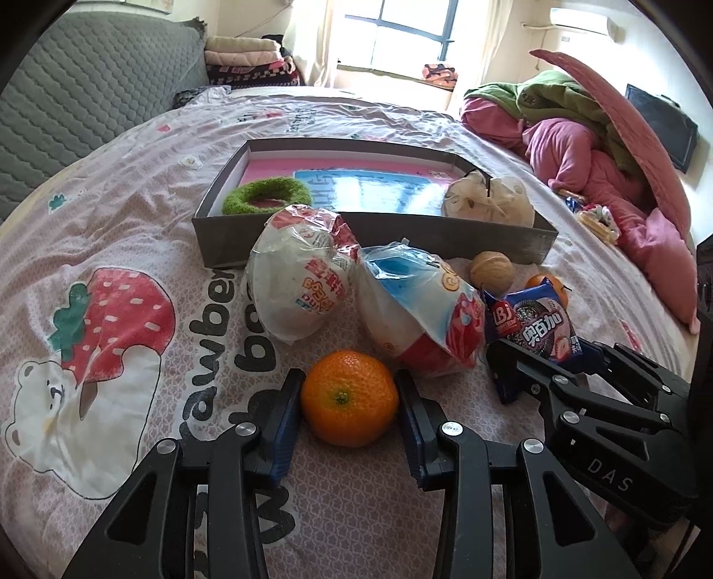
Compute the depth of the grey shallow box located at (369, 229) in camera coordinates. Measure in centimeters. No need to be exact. 17 cm.
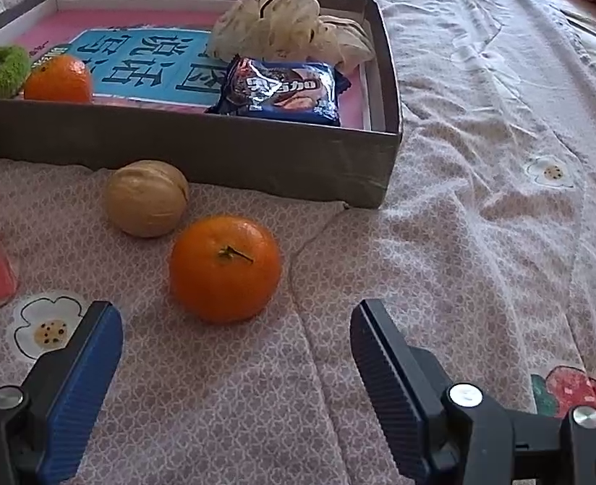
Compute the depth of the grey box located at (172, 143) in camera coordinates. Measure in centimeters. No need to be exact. 18 cm.
